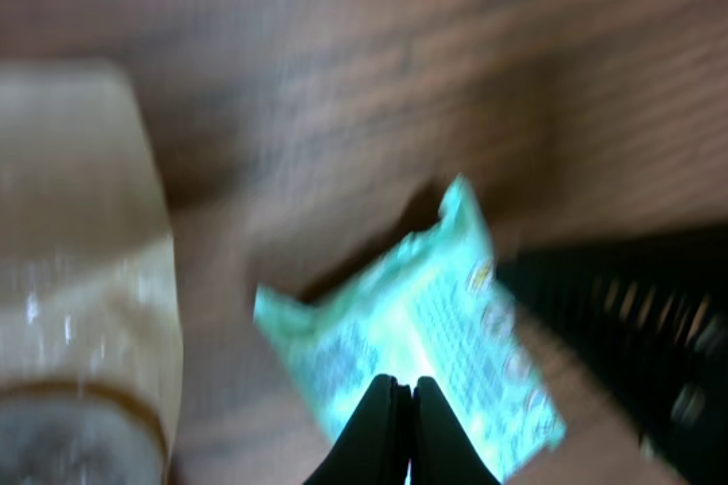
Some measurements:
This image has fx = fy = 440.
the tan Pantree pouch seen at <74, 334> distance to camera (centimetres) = 11.0
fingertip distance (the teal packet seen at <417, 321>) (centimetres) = 5.2
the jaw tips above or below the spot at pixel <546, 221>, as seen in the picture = below
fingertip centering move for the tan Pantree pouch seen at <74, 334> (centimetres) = left 8.2, up 0.3
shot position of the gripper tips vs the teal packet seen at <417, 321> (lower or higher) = lower
